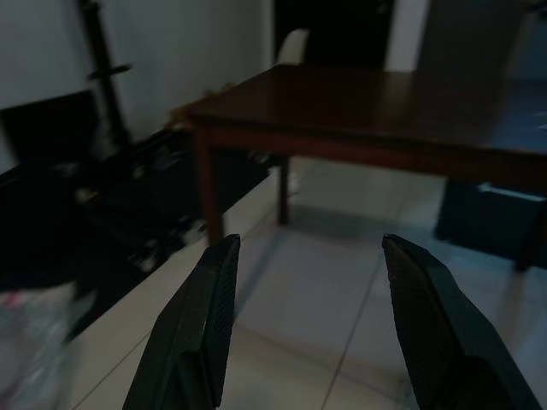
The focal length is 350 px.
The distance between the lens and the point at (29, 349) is 82.1 centimetres.
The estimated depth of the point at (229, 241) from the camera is 11.0 centimetres.
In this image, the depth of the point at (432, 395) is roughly 7.6 centimetres.
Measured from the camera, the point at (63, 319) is 98.6 centimetres away.
